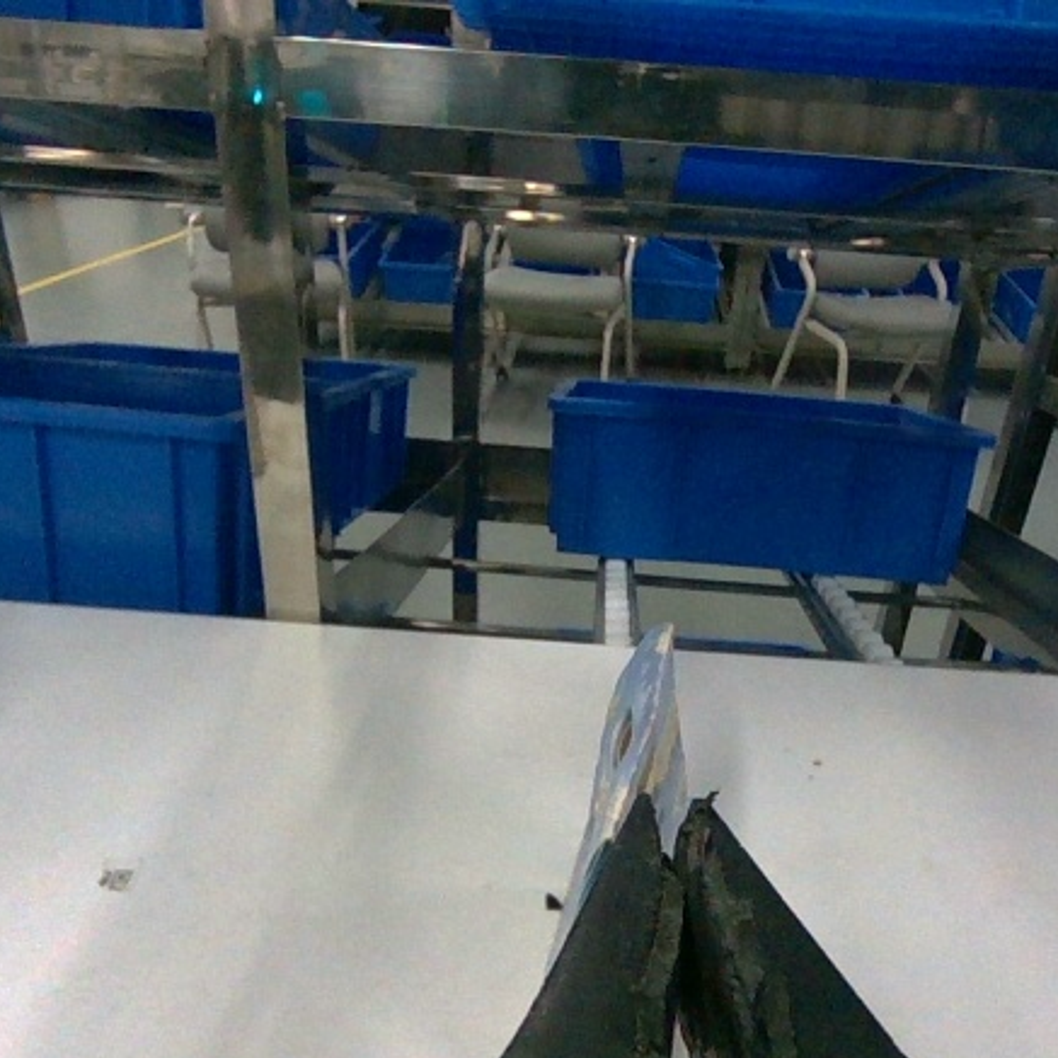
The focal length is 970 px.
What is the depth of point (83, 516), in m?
0.716
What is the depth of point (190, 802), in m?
0.504
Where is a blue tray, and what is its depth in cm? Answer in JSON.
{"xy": [669, 473], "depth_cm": 104.4}
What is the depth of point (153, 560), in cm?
72.5
